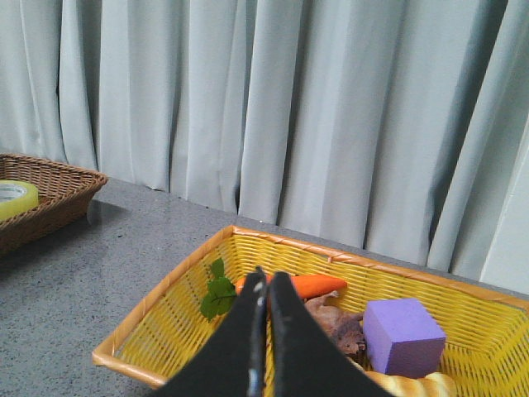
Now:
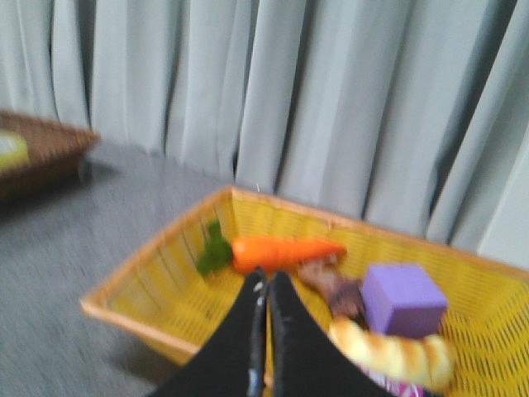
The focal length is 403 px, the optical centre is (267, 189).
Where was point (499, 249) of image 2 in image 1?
[500, 274]
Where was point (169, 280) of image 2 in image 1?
[175, 324]
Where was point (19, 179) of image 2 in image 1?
[31, 226]
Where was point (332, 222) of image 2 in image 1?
[333, 256]
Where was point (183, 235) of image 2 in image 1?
[188, 277]
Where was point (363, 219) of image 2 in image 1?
[364, 251]
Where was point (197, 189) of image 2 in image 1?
[202, 226]
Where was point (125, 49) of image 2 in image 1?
[129, 93]
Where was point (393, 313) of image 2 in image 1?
[392, 350]
